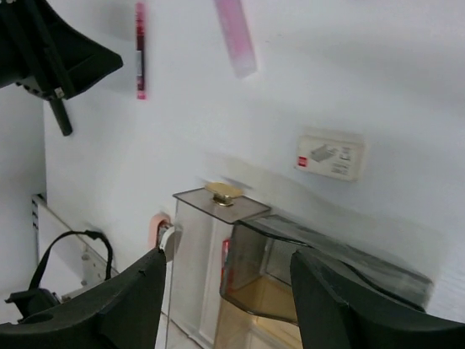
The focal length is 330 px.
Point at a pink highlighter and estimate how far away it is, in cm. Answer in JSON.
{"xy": [231, 12], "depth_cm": 31.6}
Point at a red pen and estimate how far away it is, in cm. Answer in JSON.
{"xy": [139, 24], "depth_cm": 40.7}
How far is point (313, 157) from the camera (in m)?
0.286
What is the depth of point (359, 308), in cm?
8.0
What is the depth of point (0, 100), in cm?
64.4
